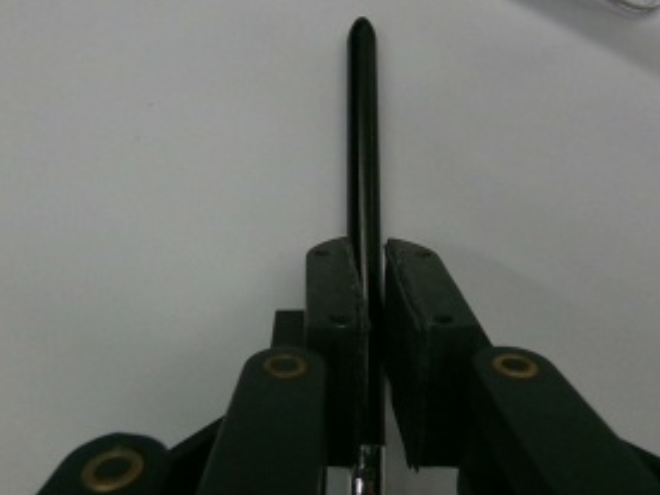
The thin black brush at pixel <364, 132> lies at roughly 12.4 cm from the camera.
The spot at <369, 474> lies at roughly 8.5 cm from the camera.
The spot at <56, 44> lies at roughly 13.4 cm from the camera.
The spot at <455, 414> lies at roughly 7.4 cm from the camera.
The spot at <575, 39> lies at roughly 13.7 cm from the camera.
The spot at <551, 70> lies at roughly 13.3 cm from the camera.
